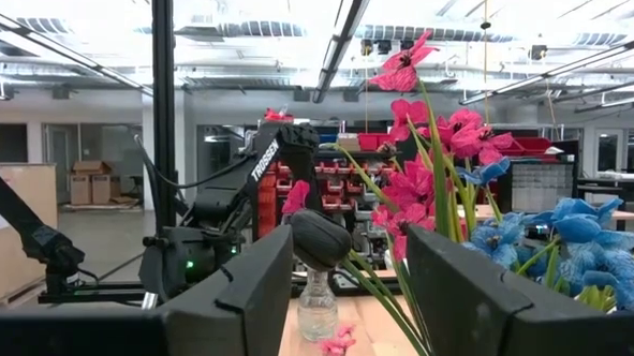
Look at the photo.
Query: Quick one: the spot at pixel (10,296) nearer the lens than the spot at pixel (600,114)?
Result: yes
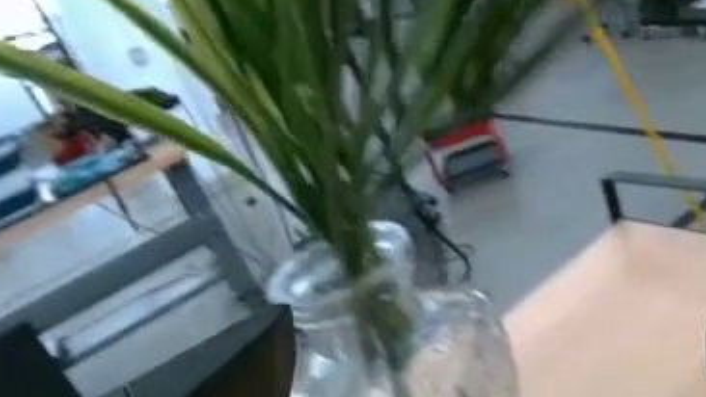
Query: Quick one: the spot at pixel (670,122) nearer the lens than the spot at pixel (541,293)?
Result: no
